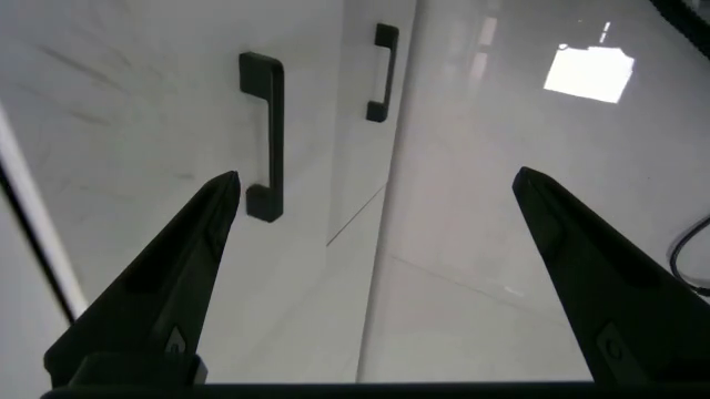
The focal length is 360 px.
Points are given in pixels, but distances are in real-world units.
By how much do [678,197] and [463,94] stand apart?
12.66 inches

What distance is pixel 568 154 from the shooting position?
0.526 metres

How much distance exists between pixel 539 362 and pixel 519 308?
124mm

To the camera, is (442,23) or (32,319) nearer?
(32,319)

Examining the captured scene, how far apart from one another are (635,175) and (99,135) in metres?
0.605

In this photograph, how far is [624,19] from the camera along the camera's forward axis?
1.433ft

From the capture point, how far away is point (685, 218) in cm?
48.9

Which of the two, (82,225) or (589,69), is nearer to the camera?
(82,225)

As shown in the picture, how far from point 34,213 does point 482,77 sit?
0.543 metres

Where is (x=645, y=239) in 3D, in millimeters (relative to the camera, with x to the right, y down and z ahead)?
(422, 48, 522)

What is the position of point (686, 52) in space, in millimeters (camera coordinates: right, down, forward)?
(391, -183, 424)

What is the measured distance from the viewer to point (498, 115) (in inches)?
21.58

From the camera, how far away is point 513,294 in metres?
0.656

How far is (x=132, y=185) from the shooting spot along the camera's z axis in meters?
0.163

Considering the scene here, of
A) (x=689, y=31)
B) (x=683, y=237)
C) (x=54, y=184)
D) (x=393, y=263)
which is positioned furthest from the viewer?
(x=393, y=263)

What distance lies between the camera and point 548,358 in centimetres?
67.3

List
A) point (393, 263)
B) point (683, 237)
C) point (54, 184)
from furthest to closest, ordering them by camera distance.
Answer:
point (393, 263)
point (683, 237)
point (54, 184)

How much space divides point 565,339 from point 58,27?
2.507 feet

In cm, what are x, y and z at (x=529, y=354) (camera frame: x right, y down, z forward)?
(33.3, 28.2, 68.8)

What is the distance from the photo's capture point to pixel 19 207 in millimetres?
131

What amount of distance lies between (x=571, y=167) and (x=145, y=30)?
0.560m

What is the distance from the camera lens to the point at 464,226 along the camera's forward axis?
65.2cm

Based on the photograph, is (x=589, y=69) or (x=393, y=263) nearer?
(x=589, y=69)
